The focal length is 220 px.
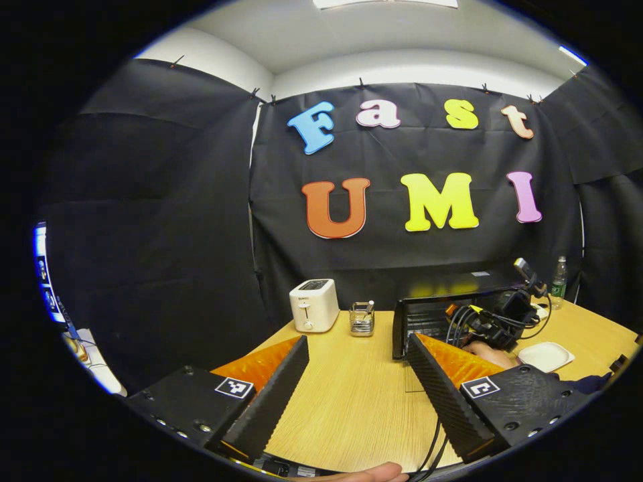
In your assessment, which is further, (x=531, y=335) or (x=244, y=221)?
(x=244, y=221)

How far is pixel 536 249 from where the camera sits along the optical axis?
612 mm

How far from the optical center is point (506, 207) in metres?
0.687

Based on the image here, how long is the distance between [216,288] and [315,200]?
2.022ft

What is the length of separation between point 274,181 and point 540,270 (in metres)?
1.396

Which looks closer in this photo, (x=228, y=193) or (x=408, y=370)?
(x=408, y=370)

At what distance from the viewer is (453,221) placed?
78.6 cm

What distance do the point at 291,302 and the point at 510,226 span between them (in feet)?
3.201

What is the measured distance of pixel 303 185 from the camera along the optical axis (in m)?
0.990

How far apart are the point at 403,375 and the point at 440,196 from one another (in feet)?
2.632

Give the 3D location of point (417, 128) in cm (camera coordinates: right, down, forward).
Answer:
(43.7, -63.1, 83.2)

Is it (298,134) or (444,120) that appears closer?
(444,120)

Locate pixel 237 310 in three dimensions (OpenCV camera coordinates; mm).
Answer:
(-389, 346, 863)

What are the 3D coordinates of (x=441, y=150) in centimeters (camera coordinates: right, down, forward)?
(53.8, -49.4, 80.1)

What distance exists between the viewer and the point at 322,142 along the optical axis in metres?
0.963

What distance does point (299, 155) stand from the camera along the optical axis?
1000mm

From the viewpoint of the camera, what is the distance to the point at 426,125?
2.680 feet

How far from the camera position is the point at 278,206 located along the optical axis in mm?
978

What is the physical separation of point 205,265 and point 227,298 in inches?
7.46

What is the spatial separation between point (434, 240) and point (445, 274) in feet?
0.573

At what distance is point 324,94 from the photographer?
3.177 feet
